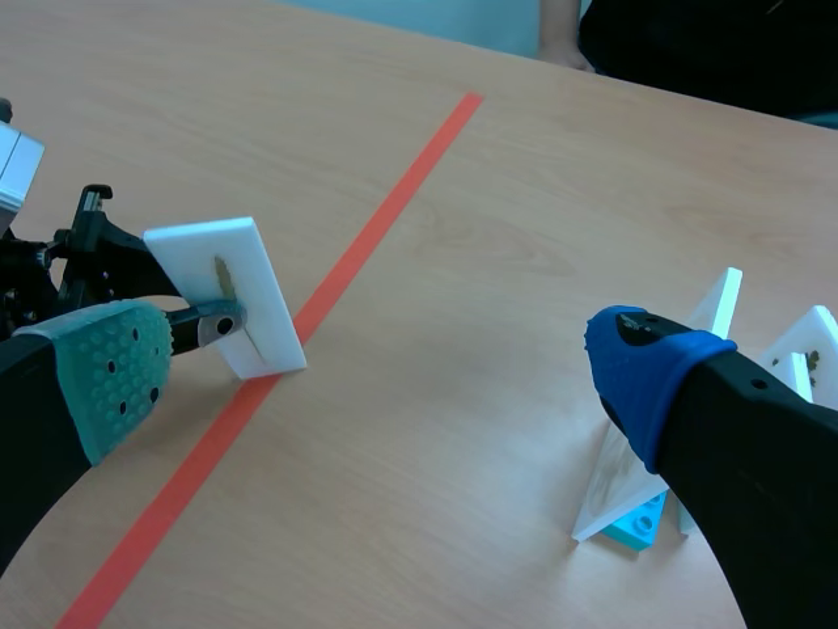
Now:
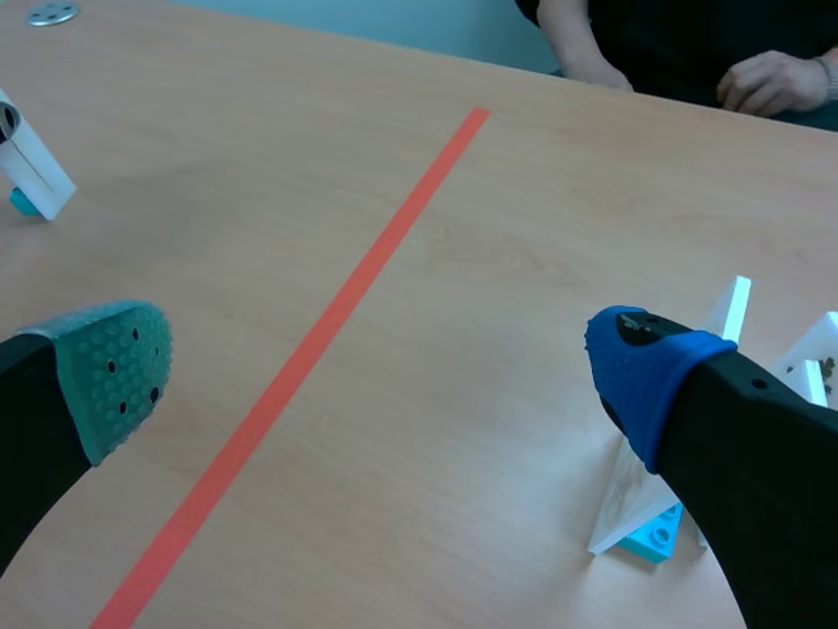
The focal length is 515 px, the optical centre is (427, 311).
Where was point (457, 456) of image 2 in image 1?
[444, 442]
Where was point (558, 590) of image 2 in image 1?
[541, 576]
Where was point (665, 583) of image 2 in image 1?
[647, 570]
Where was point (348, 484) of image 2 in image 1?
[334, 468]
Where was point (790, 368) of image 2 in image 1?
[775, 361]
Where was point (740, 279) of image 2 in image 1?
[731, 272]
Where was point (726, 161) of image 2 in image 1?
[718, 154]
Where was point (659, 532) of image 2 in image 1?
[642, 520]
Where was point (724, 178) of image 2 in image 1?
[716, 171]
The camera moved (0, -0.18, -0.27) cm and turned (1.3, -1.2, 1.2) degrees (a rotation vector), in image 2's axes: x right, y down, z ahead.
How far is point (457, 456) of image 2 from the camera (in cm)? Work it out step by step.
Match in image 1: (444, 442)
Lens distortion: small
Corrected for the turn = (444, 442) rotated by (-1.3, 1.2, -1.2) degrees = (458, 454)
Parallax in y = 454 − 456 = -2 px, too small to triangulate
Depth ≈ 33.0 cm
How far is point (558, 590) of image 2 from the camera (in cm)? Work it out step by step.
Match in image 1: (541, 576)
Lens distortion: small
Corrected for the turn = (541, 576) rotated by (-1.3, 1.2, -1.2) degrees = (560, 590)
Parallax in x = 560 − 558 = 2 px, too small to triangulate
Depth ≈ 28.3 cm
